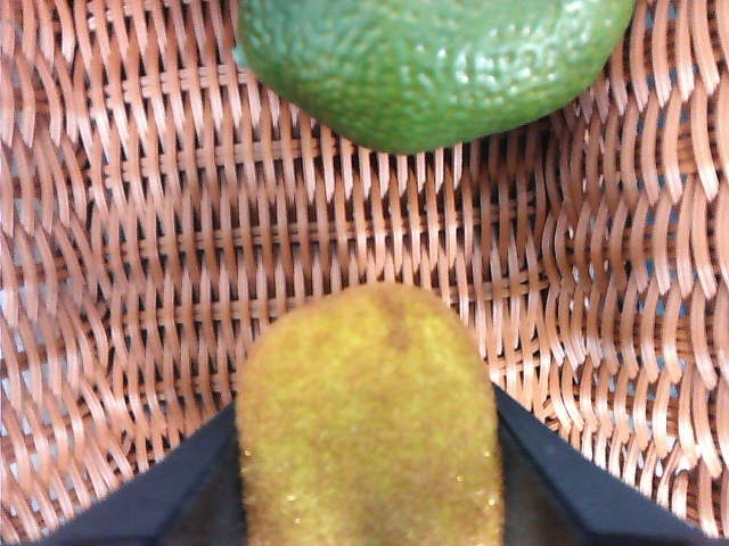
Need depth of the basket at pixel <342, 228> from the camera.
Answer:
The camera is 0.151 m from the basket at pixel <342, 228>.
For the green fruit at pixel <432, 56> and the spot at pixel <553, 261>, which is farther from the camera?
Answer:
The spot at pixel <553, 261> sits farther back.
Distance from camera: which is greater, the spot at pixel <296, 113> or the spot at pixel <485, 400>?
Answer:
Looks like the spot at pixel <296, 113>.
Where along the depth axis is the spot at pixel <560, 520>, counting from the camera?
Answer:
Somewhere near 0.078 m.
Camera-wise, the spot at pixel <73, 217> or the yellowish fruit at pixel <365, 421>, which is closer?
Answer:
The yellowish fruit at pixel <365, 421> is closer.
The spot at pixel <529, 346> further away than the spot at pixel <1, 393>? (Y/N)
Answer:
Y
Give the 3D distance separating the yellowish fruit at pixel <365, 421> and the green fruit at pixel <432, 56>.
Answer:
Somewhere around 0.069 m.
